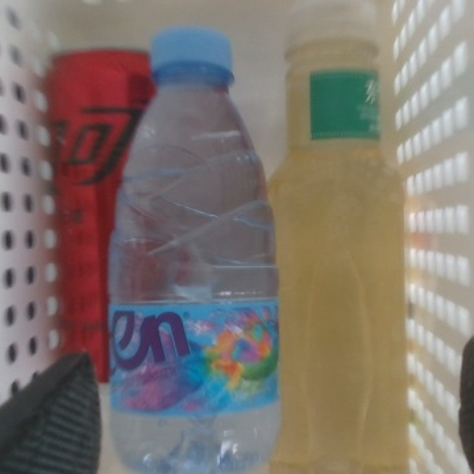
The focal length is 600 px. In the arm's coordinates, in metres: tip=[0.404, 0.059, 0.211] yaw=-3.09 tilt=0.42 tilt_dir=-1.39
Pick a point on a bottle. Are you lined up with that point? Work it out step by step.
Bottle: at (194, 270)
Spot straight below the gripper: (295, 331)
Offset right in the picture ≈ -0.034 m
Offset up in the picture ≈ 0.025 m
Picture right, in the arm's axes = (cos(yaw), sin(yaw)) = (cos(-3.09), sin(-3.09)) = (-0.999, -0.052)
Picture up, in the arm's axes = (-sin(yaw), cos(yaw)) = (0.052, -0.999)
Move = offset right × picture right + offset up × picture up = -0.034 × (-0.999, -0.052) + 0.025 × (0.052, -0.999) = (0.035, -0.023) m
Target = tip + move = (0.404, 0.059) + (0.035, -0.023) = (0.439, 0.036) m
Length of the move = √(0.035² + (-0.023)²) = 0.042 m
Lined up (within 0.02 m)? 0.042 ≥ 0.02, so no
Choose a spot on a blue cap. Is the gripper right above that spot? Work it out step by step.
Blue cap: at (184, 45)
Spot straight below the gripper: (295, 331)
Offset right in the picture ≈ -0.037 m
Offset up in the picture ≈ 0.106 m
Picture right, in the arm's axes = (cos(yaw), sin(yaw)) = (cos(-3.09), sin(-3.09)) = (-0.999, -0.052)
Picture up, in the arm's axes = (-sin(yaw), cos(yaw)) = (0.052, -0.999)
Move = offset right × picture right + offset up × picture up = -0.037 × (-0.999, -0.052) + 0.106 × (0.052, -0.999) = (0.042, -0.104) m
Target = tip + move = (0.404, 0.059) + (0.042, -0.104) = (0.446, -0.045) m
Length of the move = √(0.042² + (-0.104)²) = 0.112 m
Lined up (within 0.02 m)? 0.112 ≥ 0.02, so no
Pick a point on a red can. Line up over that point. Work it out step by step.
Red can: at (100, 90)
Spot straight below the gripper: (295, 331)
Offset right in the picture ≈ -0.077 m
Offset up in the picture ≈ 0.100 m
Picture right, in the arm's axes = (cos(yaw), sin(yaw)) = (cos(-3.09), sin(-3.09)) = (-0.999, -0.052)
Picture up, in the arm's axes = (-sin(yaw), cos(yaw)) = (0.052, -0.999)
Move = offset right × picture right + offset up × picture up = -0.077 × (-0.999, -0.052) + 0.100 × (0.052, -0.999) = (0.082, -0.096) m
Target = tip + move = (0.404, 0.059) + (0.082, -0.096) = (0.486, -0.037) m
Length of the move = √(0.082² + (-0.096)²) = 0.126 m
Lined up already (within 0.02 m)? 0.126 ≥ 0.02, so no
